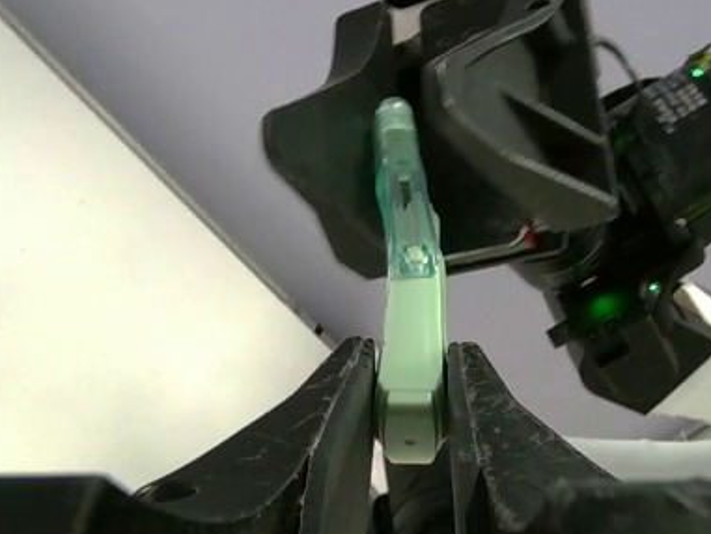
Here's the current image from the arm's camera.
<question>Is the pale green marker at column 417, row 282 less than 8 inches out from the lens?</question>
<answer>yes</answer>
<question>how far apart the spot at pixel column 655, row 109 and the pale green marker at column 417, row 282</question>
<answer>approximately 7.1 inches</answer>
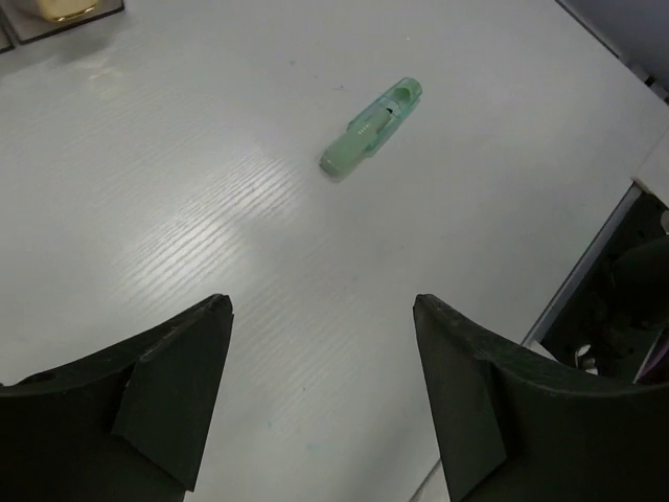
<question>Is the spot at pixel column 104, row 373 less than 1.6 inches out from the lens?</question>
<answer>no</answer>
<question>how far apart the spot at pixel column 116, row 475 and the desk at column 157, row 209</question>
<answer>approximately 8.6 inches</answer>
